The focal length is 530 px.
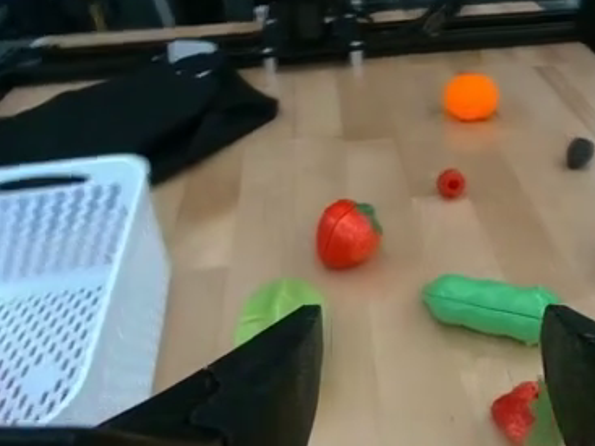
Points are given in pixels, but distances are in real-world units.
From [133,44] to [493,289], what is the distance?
2.004 ft

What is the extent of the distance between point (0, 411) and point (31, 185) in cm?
13.3

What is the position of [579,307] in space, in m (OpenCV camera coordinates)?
(0.178, 0.053, 0.306)

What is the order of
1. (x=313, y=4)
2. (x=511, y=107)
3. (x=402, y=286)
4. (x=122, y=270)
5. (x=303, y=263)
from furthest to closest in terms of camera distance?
(x=313, y=4) > (x=511, y=107) > (x=303, y=263) > (x=402, y=286) > (x=122, y=270)

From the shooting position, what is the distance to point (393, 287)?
345mm

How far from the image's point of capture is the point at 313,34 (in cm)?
64.8

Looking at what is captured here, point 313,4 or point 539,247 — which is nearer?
point 539,247

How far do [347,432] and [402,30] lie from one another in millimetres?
549

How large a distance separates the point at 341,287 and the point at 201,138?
0.228 m

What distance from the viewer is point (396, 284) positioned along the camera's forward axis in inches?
13.63

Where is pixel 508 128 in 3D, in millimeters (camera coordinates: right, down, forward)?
(206, -93, 490)

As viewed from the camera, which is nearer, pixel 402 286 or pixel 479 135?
pixel 402 286

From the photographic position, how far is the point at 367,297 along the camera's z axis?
1.122ft

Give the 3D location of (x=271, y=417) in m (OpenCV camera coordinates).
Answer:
(-0.003, 0.027, 0.073)

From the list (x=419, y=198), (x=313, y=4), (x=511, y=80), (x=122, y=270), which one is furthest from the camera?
(x=313, y=4)

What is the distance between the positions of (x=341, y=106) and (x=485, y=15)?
11.57 inches

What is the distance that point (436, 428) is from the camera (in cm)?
26.1

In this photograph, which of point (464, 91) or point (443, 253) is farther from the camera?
point (464, 91)

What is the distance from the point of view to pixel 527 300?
283 mm

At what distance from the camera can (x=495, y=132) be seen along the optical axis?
19.19 inches

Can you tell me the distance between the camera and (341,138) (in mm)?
512

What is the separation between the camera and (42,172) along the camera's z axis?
13.88 inches

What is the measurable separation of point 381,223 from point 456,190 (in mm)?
66
